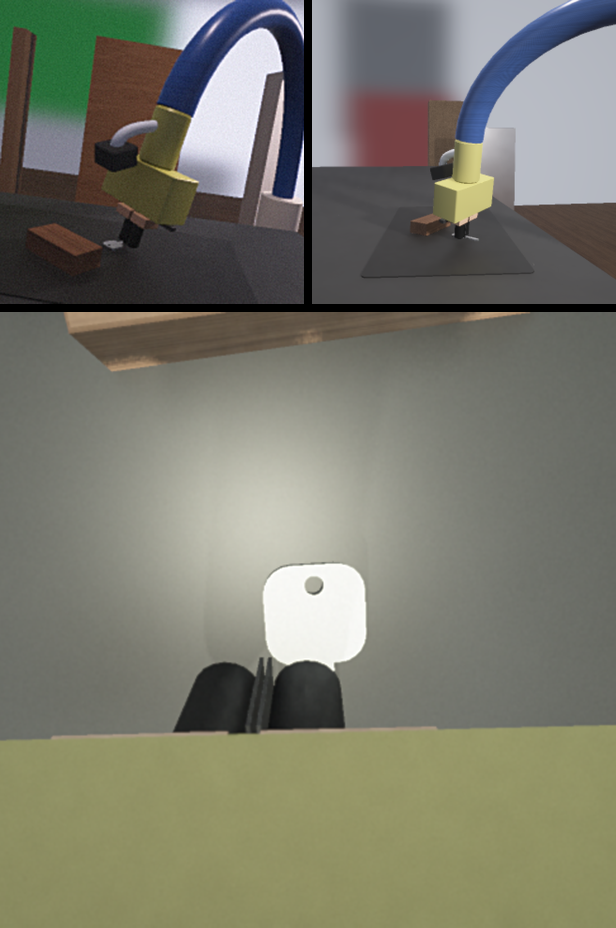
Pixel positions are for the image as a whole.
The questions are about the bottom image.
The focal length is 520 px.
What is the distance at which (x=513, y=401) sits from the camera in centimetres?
10.0

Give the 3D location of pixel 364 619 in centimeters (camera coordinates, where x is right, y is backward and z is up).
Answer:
(1.1, -10.3, 0.0)

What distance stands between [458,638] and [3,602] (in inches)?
3.62

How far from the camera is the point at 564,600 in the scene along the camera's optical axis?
11.0 centimetres

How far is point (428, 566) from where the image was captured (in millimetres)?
106

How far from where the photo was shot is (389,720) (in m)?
0.113

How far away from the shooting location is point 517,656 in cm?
11.2

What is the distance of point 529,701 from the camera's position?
0.377 feet

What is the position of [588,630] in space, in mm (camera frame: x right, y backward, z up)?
(62, -112, -2)

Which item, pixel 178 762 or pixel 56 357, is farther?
pixel 56 357

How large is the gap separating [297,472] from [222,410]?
18 millimetres

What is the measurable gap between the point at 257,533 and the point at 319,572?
0.048ft

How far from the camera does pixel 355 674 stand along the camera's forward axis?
0.360 ft

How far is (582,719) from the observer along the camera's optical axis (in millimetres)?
117

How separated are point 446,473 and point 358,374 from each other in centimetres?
2.5

